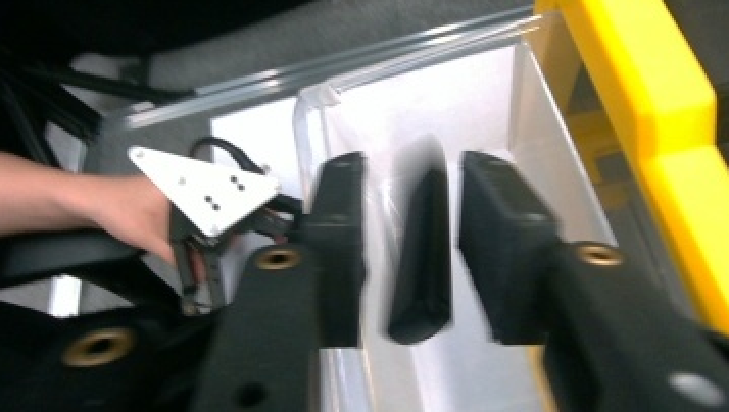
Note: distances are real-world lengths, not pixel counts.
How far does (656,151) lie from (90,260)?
1.470 feet

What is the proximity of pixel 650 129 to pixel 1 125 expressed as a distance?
157.2cm

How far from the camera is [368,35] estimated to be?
1.296 meters

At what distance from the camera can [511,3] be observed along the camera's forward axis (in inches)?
47.84

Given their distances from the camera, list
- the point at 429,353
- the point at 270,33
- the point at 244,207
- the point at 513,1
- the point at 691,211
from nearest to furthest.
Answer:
the point at 691,211 < the point at 244,207 < the point at 429,353 < the point at 513,1 < the point at 270,33

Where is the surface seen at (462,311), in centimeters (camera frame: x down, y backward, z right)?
(9.3, -39.1, 8.7)

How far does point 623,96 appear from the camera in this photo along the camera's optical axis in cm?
10.0

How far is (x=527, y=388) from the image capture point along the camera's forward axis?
358mm

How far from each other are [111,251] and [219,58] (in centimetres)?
114.9

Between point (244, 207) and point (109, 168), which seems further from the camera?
point (109, 168)

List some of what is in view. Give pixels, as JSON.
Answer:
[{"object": "clear drawer", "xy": [550, 129]}]

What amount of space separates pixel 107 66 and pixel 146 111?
0.785ft

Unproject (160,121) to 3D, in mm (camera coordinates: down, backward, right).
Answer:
(-271, -1435, -650)

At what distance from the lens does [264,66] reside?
135.5cm

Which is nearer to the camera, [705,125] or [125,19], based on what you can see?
[705,125]

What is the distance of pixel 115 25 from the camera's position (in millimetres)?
1313

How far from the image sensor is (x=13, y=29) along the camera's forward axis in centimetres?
124.0

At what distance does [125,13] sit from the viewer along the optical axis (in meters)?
1.278
